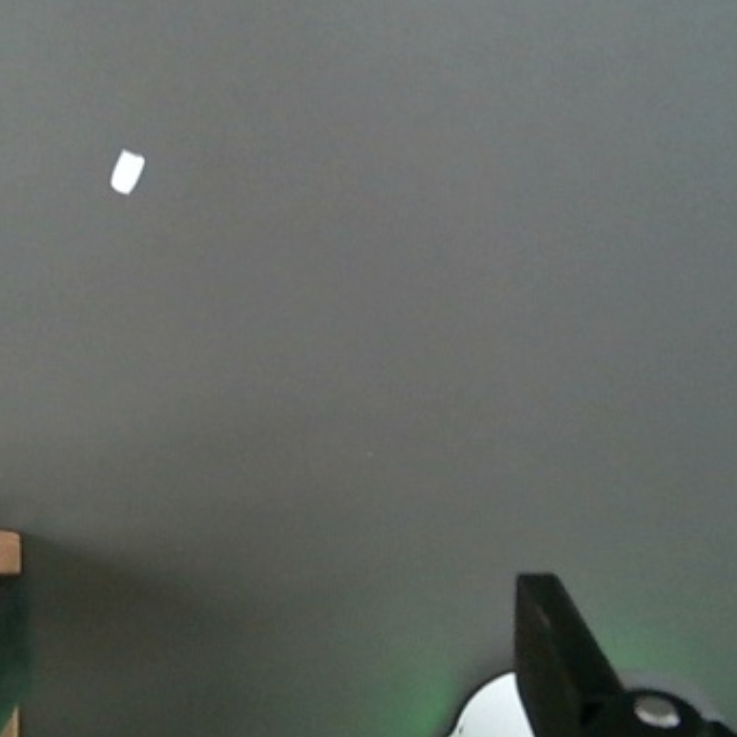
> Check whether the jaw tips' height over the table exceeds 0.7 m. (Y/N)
N
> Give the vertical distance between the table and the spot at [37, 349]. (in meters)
0.000 m
